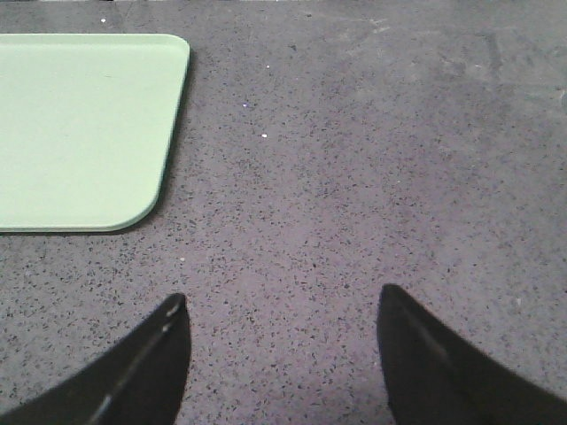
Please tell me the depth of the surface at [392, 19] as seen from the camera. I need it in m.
about 0.533 m
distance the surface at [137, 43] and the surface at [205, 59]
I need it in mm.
about 79 mm
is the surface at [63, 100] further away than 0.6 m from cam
no
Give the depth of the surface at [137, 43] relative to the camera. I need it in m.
about 0.486 m
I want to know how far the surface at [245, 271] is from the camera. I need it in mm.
about 307 mm
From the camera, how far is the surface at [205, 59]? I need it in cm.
about 47.8 cm
